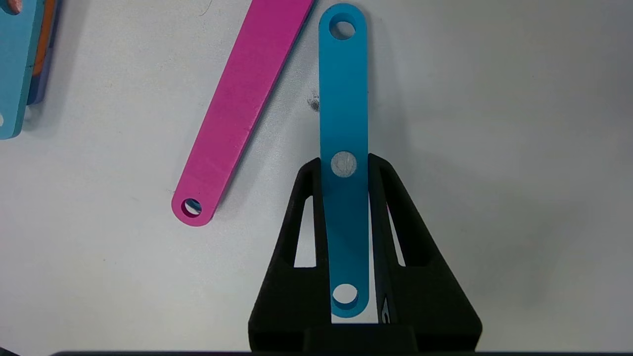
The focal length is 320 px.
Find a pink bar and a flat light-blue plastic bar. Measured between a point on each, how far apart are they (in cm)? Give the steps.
Pink bar: at (242, 109), depth ≈ 13.0 cm
Flat light-blue plastic bar: at (343, 99), depth ≈ 12.2 cm
Offset across the image ≈ 4.0 cm
Depth offset = 13.0 - 12.2 = 0.8 cm
Distance = √(offset across the image² + depth offset²) = √(4.0² + 0.8²) = 4.1 cm
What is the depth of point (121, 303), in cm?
18.3
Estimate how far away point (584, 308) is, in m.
0.162
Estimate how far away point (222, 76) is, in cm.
12.7
